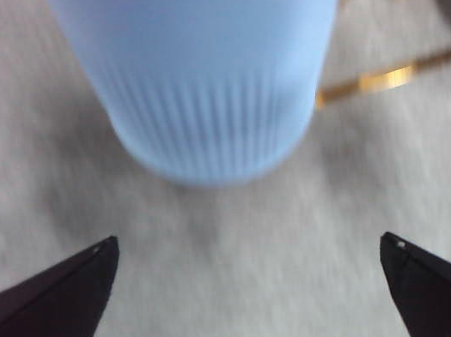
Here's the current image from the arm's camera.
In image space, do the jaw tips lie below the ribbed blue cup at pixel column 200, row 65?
Yes

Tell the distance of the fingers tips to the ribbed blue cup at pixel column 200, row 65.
66 mm

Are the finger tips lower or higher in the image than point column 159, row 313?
Higher

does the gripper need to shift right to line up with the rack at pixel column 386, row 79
Yes

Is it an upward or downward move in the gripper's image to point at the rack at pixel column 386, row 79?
Up

